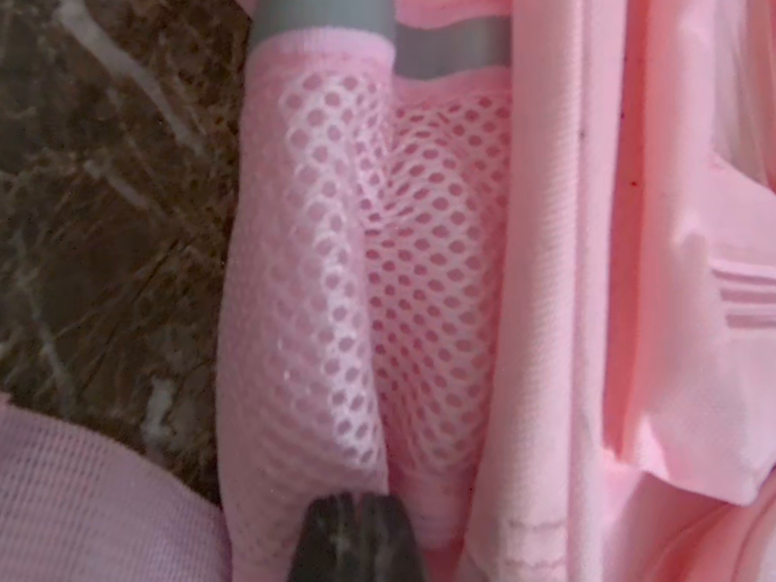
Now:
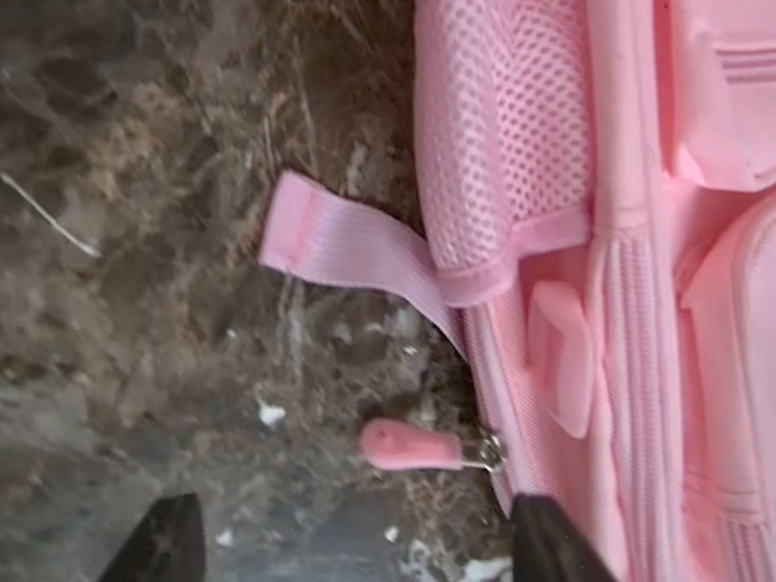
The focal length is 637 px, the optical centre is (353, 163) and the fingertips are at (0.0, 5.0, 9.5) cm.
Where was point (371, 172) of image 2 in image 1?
[184, 422]
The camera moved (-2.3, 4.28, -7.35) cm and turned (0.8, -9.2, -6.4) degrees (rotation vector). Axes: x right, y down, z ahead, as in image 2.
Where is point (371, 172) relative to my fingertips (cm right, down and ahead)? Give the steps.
Same point in image 1: (184, 422)
Lens distortion: small
With the camera's turn undone = (184, 422) rotated by (-0.8, 9.2, 6.4) degrees = (262, 410)
Disparity in y = 410 - 172 = 238 px
Pixels from centre = 410 - 163 = 247 px
Depth = (focal length · move down - pixels from centre · move ahead) / disparity = (637 · 4.28 - 247 · (-7.35)) / 238 = (2726.36 - (-1815.45)) / 238 = 4541.81 / 238 = 19.1 cm
Right of the camera = (x - centre x) · depth / focal length = (371 - 353) · 19.1 / 637 = 0.5 cm
Down from the camera = (y - centre y) · depth / focal length = (172 - 163) · 19.1 / 637 = 0.3 cm
From the fingertips = (right, down, depth) - fingertips = (0.5, 0.3, 19.1) - (0.0, 5.0, 9.5) = (0.5, -4.7, 9.6) cm
Would the fingertips close on that exact spot? no
